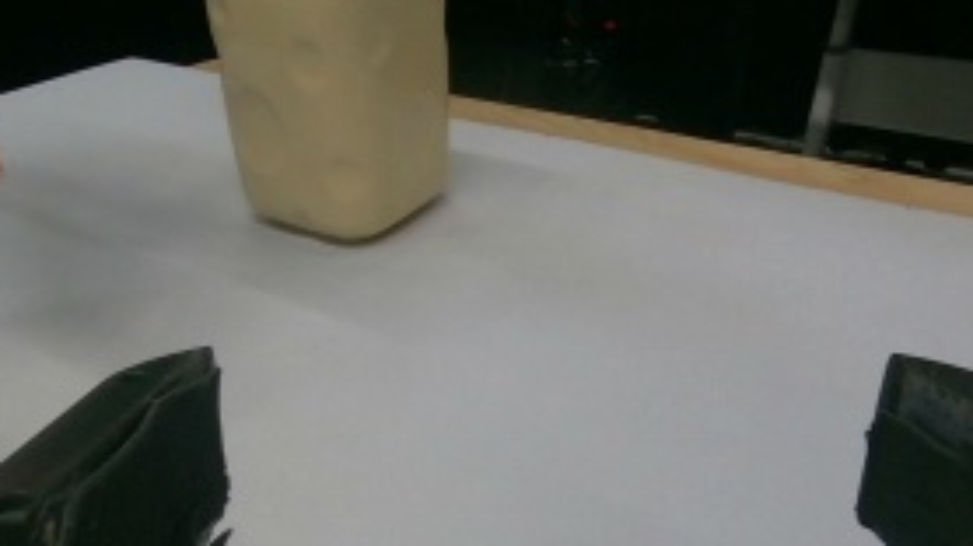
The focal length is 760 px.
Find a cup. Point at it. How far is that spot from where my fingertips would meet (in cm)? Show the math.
Where the fingertips would meet: at (524, 393), depth ≈ 11.2 cm
Cup: at (323, 19), depth ≈ 28.9 cm
Forward = object depth − fingertip depth = 28.9 − 11.2 = 17.7 cm
Right of the fingertips ≈ -6.2 cm
Down from the fingertips ≈ -13.2 cm
Straight-line distance = √(forward² + right² + down²) = √(17.7² + (-6.2)² + (-13.2)²) = 22.9 cm
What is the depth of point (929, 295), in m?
0.30
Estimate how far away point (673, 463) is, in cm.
23.0
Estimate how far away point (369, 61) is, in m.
0.30
